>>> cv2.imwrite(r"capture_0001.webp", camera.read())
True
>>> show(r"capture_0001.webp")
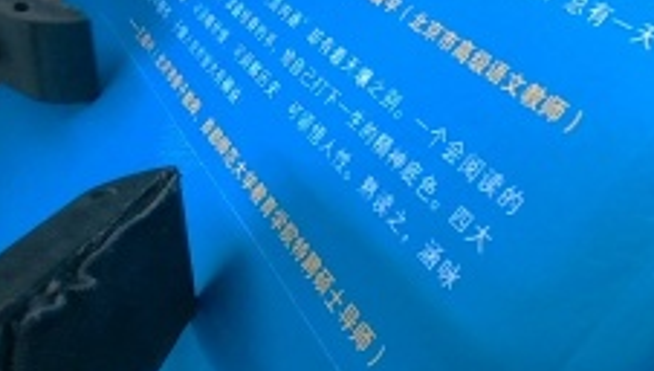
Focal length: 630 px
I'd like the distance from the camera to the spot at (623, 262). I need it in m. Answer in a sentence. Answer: Relative to the camera, the spot at (623, 262) sits at a depth of 0.060 meters.
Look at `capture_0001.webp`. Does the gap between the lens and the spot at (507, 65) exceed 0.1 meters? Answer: Nope.
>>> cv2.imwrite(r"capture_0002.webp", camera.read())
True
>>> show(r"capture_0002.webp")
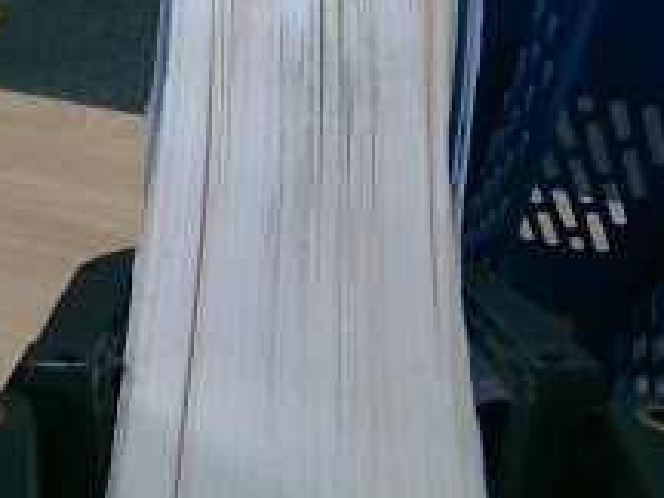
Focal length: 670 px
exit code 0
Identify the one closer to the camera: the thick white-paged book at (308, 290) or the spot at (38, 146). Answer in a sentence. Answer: Between the thick white-paged book at (308, 290) and the spot at (38, 146), the one closer to the camera is the thick white-paged book at (308, 290).
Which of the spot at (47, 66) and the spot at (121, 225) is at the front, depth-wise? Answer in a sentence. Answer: Of the spot at (47, 66) and the spot at (121, 225), the one in front from the camera's view is the spot at (121, 225).
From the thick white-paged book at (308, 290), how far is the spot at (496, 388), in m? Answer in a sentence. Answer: Measured point to point, the thick white-paged book at (308, 290) and the spot at (496, 388) are 0.024 meters apart.
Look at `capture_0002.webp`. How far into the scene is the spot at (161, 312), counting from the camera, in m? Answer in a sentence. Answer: By my estimate, the spot at (161, 312) is 0.074 meters from the camera.
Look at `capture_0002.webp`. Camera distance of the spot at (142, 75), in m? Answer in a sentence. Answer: By my estimate, the spot at (142, 75) is 1.344 meters from the camera.
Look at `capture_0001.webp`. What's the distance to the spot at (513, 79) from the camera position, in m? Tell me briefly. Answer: The spot at (513, 79) sits 0.076 meters from the camera.
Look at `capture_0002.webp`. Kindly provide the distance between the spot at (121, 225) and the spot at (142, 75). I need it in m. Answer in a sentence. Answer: The segment joining the spot at (121, 225) and the spot at (142, 75) has a length of 1.053 meters.
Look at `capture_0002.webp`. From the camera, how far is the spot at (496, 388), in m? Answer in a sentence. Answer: The estimated depth of the spot at (496, 388) from the camera is 0.079 meters.
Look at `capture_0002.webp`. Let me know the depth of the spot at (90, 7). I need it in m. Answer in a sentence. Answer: The camera is separated from the spot at (90, 7) by 1.485 meters.
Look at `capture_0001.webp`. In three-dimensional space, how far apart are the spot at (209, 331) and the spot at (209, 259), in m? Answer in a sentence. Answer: The straight-line distance between the spot at (209, 331) and the spot at (209, 259) is 0.012 meters.
